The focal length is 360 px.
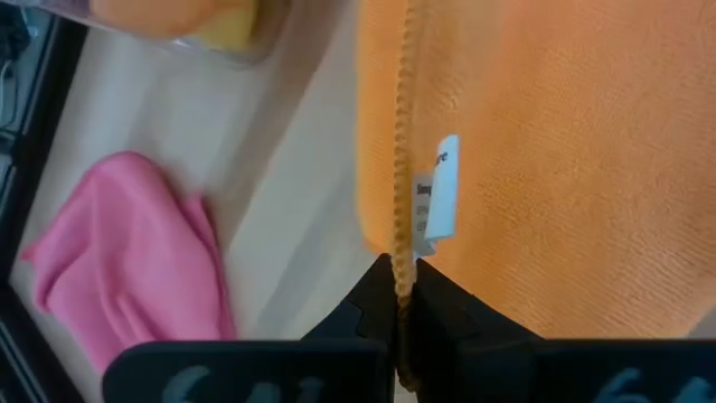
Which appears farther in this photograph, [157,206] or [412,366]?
[157,206]

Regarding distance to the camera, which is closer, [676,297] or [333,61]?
[676,297]

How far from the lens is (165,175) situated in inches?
10.06

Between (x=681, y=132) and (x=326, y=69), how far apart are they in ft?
0.519

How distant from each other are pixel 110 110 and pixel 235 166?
0.472ft

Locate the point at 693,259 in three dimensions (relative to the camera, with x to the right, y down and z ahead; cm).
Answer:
(11.9, 1.9, 12.8)

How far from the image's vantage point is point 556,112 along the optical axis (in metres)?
0.148

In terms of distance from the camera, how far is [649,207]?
13.4 centimetres

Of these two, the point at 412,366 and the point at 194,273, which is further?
the point at 194,273

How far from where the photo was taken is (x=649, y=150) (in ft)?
0.440

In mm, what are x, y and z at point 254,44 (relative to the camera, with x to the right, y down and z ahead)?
(-65, -98, 219)

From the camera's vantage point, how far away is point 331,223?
0.195 m

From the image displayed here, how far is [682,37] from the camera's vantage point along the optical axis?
0.426ft

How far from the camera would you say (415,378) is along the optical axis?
84 millimetres

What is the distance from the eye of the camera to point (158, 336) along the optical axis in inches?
9.60

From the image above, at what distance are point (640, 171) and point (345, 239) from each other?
0.430 feet

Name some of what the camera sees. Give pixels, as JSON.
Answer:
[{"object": "small white tag", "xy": [440, 202]}]

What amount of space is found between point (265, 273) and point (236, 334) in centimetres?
4.7
